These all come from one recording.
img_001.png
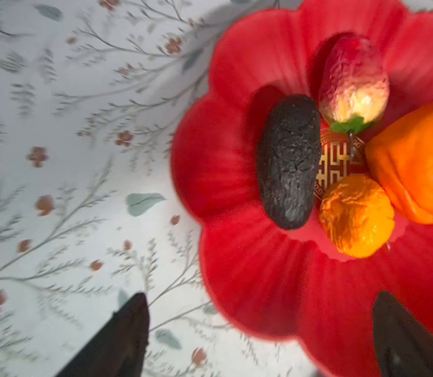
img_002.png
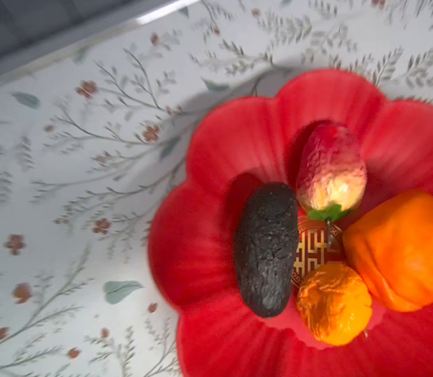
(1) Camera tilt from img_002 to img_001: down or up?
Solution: down
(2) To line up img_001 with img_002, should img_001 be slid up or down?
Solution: down
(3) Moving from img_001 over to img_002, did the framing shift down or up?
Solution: up
